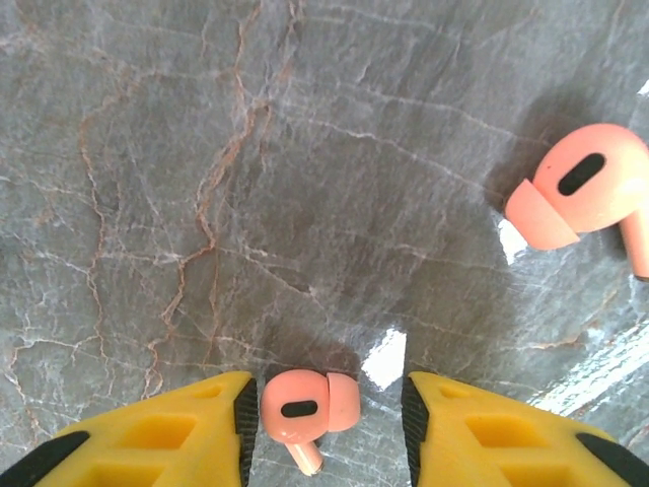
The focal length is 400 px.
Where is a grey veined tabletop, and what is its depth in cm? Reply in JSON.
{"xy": [183, 152], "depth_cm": 7.6}
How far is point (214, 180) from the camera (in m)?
0.078
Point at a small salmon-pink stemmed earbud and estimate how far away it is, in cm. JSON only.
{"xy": [307, 404], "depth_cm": 8.3}
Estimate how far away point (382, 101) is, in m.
0.069
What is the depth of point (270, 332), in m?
0.090
